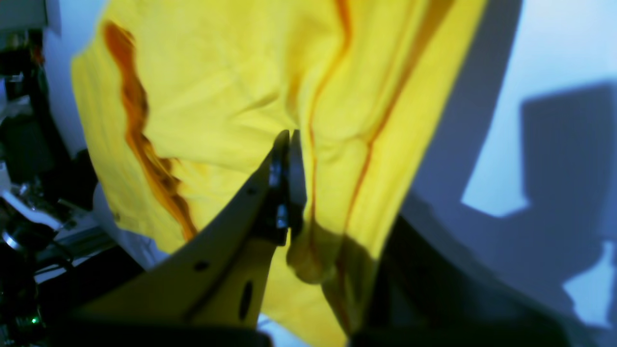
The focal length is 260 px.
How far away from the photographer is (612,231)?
0.072 m

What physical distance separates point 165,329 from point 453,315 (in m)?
0.048

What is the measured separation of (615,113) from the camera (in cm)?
6.6

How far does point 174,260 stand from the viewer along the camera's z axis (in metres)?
0.060

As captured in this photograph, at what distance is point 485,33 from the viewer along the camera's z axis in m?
0.077

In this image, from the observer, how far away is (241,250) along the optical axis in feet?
0.208

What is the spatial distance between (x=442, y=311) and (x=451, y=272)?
12 millimetres

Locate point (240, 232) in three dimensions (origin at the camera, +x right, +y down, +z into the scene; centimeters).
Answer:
(-1.8, 1.5, 6.8)

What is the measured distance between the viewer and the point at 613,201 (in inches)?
2.77

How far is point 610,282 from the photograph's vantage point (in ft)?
0.249

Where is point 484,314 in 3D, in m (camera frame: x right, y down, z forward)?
(0.032, 0.026, 0.048)

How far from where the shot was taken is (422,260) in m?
0.063

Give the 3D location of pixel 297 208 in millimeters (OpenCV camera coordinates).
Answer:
(-4, 12, 93)

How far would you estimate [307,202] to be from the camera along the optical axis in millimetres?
93
